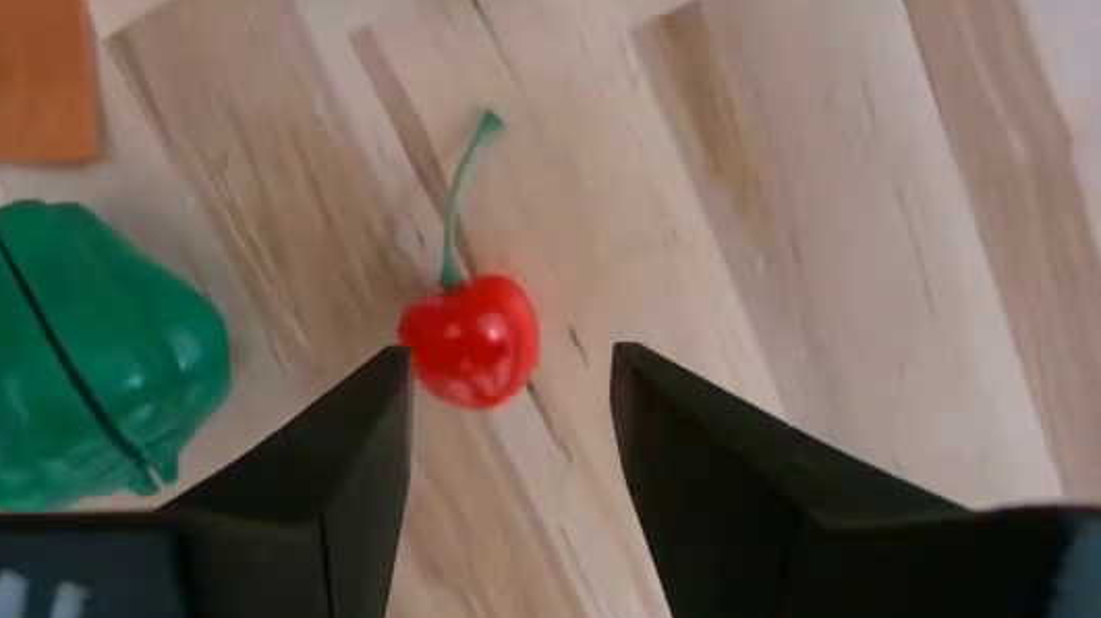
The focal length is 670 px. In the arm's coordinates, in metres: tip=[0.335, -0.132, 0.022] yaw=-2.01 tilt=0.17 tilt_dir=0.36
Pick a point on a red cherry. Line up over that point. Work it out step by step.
Red cherry: at (469, 330)
Where the gripper would land: (524, 335)
Error right in the image ≈ -0.010 m
Error up in the image ≈ 0.002 m
Image right, in the arm's axes = (cos(yaw), sin(yaw)) = (cos(-2.01), sin(-2.01)) = (-0.425, -0.905)
Image up, in the arm's axes = (-sin(yaw), cos(yaw)) = (0.905, -0.425)
Move = error right × image right + error up × image up = -0.010 × (-0.425, -0.905) + 0.002 × (0.905, -0.425) = (0.006, 0.008) m
Goal = tip + move = (0.335, -0.132) + (0.006, 0.008) = (0.341, -0.124) m
Length of the move = √(0.006² + 0.008²) = 0.010 m
Lined up to begin with (within 0.02 m)? 0.010 < 0.02, so yes
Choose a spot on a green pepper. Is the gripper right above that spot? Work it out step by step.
Green pepper: at (77, 341)
Where the gripper would land: (524, 335)
Error right in the image ≈ -0.071 m
Error up in the image ≈ 0.005 m
Image right, in the arm's axes = (cos(yaw), sin(yaw)) = (cos(-2.01), sin(-2.01)) = (-0.425, -0.905)
Image up, in the arm's axes = (-sin(yaw), cos(yaw)) = (0.905, -0.425)
Move = error right × image right + error up × image up = -0.071 × (-0.425, -0.905) + 0.005 × (0.905, -0.425) = (0.035, 0.062) m
Goal = tip + move = (0.335, -0.132) + (0.035, 0.062) = (0.370, -0.070) m
Length of the move = √(0.035² + 0.062²) = 0.071 m
Lined up (within 0.02 m)? 0.071 ≥ 0.02, so no
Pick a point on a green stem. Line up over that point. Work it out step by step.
Green stem: at (492, 123)
Where the gripper would land: (524, 335)
Error right in the image ≈ -0.007 m
Error up in the image ≈ 0.038 m
Image right, in the arm's axes = (cos(yaw), sin(yaw)) = (cos(-2.01), sin(-2.01)) = (-0.425, -0.905)
Image up, in the arm's axes = (-sin(yaw), cos(yaw)) = (0.905, -0.425)
Move = error right × image right + error up × image up = -0.007 × (-0.425, -0.905) + 0.038 × (0.905, -0.425) = (0.037, -0.010) m
Goal = tip + move = (0.335, -0.132) + (0.037, -0.010) = (0.372, -0.142) m
Length of the move = √(0.037² + (-0.010)²) = 0.038 m
Lined up to begin with (within 0.02 m)? 0.038 ≥ 0.02, so no
